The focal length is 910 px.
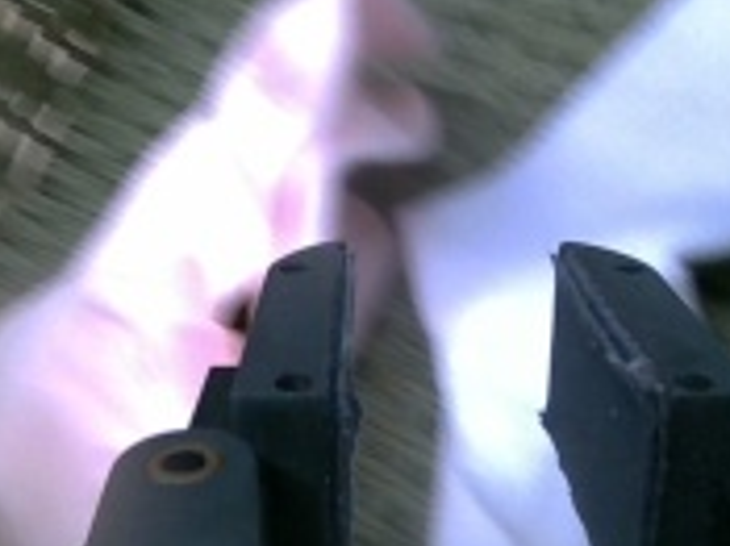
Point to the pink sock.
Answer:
(160,306)

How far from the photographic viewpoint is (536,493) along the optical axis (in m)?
0.177

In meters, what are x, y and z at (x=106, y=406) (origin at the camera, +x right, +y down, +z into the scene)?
(-0.055, 0.028, 0.194)

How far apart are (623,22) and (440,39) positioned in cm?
4.6

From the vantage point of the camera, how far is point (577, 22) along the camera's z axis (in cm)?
22.0

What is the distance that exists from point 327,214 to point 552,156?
70mm

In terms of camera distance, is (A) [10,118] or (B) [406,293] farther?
(A) [10,118]

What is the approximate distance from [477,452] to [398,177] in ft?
0.241

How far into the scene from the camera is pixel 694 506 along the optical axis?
2.82 inches

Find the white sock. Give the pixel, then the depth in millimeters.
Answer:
[719,118], 198 millimeters

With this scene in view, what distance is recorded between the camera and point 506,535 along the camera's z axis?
0.182 metres

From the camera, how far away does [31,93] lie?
253 mm

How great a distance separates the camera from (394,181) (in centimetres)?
22.3

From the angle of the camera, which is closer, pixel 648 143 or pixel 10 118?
pixel 648 143

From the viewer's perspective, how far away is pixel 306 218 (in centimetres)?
16.7

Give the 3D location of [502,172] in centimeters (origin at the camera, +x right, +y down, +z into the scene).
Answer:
(3.3, -2.4, 21.6)

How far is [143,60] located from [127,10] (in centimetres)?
2.0

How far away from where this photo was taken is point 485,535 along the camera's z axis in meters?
0.185
